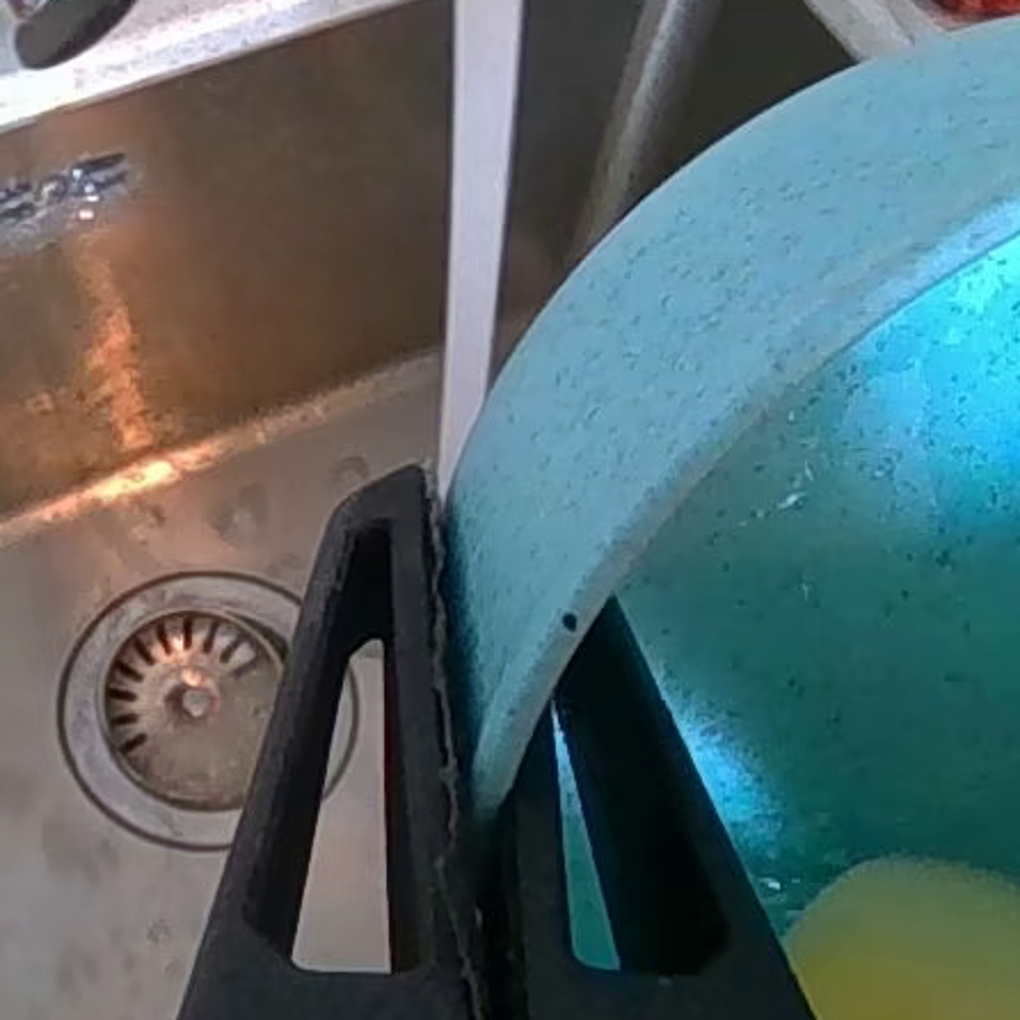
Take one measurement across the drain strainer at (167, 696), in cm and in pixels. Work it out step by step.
Physical size ≈ 10.7 cm
Opposite edges: (127, 826), (205, 575)
Apparent size = √((205 - 127)² + (826 - 575)²) = 263 px
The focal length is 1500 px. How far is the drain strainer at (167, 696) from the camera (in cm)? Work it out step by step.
Depth = focal length × physical size / apparent size = 1500 × 10.7 / 263 = 61.0 cm
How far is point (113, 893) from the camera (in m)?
0.570
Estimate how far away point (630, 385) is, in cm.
10.7
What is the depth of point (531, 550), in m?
0.107
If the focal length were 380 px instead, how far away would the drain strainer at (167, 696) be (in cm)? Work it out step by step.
Depth = focal length × physical size / apparent size = 380 × 10.7 / 263 = 15.5 cm
